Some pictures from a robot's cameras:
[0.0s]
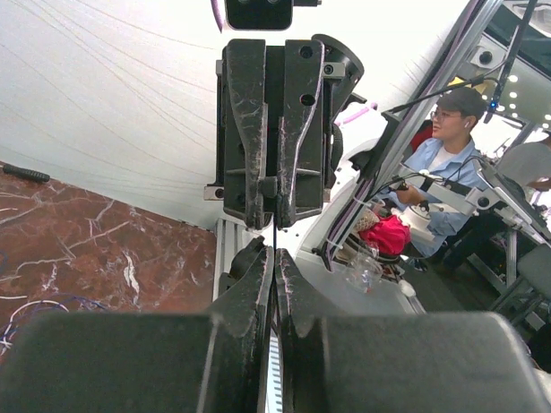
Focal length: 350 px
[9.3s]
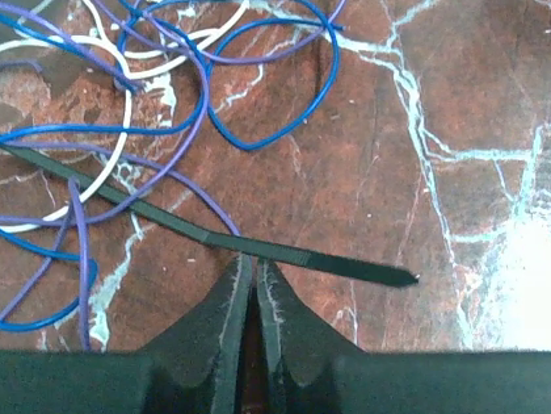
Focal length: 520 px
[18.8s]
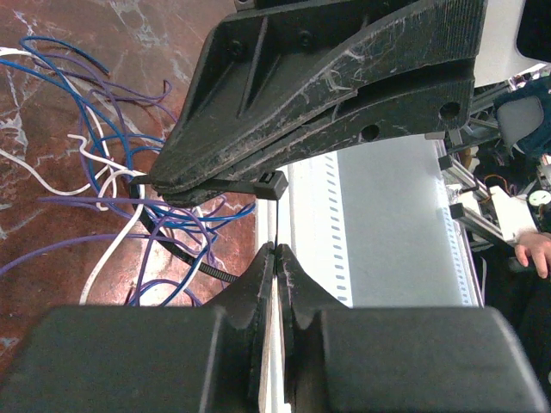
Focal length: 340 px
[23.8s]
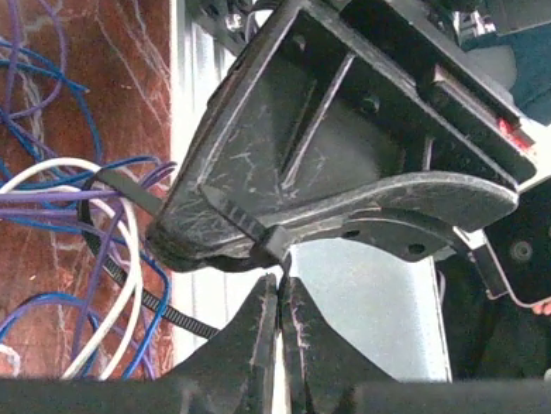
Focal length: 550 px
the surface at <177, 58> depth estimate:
32.3 cm
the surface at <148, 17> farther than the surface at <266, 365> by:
21.9 cm
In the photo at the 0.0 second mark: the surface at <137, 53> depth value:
65.9 cm
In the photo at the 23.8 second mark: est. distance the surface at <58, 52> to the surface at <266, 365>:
20.1 cm
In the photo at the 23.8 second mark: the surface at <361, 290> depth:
49.4 cm
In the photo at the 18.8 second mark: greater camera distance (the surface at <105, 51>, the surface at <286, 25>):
The surface at <105, 51>
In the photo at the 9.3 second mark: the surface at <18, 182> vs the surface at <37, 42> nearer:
The surface at <18, 182>
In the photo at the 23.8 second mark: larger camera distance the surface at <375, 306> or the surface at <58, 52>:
The surface at <375, 306>
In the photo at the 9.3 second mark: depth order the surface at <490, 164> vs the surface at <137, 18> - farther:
The surface at <137, 18>
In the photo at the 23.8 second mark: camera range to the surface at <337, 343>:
9.4 cm
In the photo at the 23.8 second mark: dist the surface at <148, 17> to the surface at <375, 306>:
33.6 cm
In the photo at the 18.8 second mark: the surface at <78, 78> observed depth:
22.2 cm
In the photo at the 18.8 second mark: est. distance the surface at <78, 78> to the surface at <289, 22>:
16.7 cm
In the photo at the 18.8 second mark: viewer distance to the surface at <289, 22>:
12.7 cm
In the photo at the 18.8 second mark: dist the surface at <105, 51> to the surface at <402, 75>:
21.6 cm
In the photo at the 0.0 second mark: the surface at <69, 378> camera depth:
3.1 cm
